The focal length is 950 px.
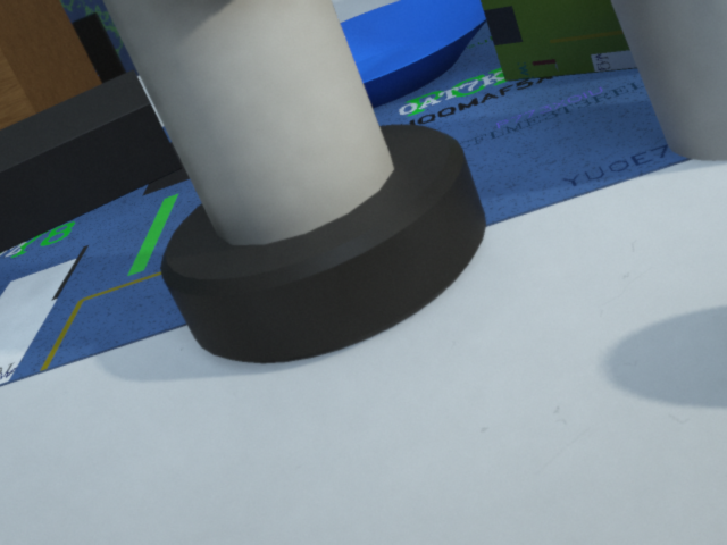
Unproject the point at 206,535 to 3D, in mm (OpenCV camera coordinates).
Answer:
(-43, 72, 258)

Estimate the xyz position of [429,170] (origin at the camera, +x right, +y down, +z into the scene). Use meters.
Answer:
(0.023, -0.035, 0.326)

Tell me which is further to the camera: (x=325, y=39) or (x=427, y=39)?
(x=427, y=39)

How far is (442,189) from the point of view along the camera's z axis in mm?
316

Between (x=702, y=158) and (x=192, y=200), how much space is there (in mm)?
270

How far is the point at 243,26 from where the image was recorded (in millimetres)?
288

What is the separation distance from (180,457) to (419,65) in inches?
10.80

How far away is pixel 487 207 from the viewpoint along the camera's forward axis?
368mm

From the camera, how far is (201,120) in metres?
0.303

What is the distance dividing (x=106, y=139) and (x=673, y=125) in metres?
0.331

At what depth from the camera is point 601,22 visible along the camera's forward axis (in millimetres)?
433

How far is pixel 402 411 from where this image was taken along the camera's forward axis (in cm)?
27.4

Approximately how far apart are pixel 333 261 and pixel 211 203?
0.181ft

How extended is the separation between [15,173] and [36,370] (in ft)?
0.614

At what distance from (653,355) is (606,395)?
19mm

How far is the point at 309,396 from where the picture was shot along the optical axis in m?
0.299

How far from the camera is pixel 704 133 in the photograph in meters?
0.329

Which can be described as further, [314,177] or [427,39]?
[427,39]

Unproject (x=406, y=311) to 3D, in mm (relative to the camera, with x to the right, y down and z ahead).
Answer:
(14, 13, 311)

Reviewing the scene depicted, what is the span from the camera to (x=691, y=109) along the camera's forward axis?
0.326 m
